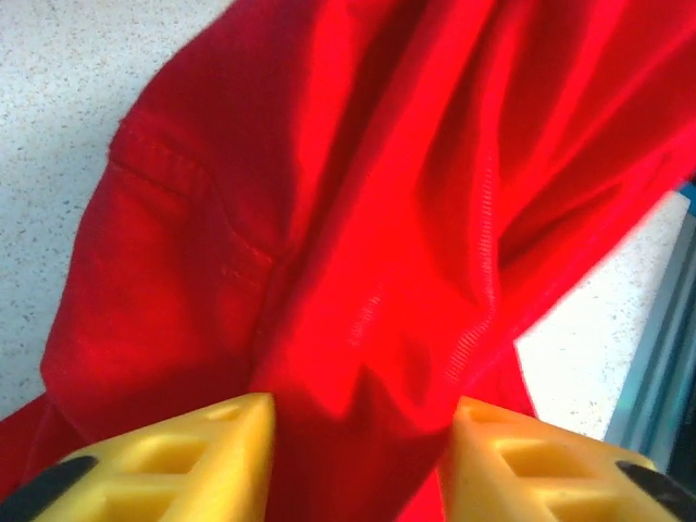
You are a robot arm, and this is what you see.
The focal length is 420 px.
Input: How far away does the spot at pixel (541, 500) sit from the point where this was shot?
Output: I'd estimate 5.6 centimeters.
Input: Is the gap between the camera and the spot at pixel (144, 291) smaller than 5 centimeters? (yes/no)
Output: no
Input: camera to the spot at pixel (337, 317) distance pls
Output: About 8.1 centimeters.
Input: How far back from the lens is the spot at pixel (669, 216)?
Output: Close to 49.0 centimeters.
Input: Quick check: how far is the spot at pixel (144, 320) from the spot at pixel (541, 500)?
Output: roughly 9.3 centimeters
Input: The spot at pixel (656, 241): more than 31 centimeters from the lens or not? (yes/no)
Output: yes
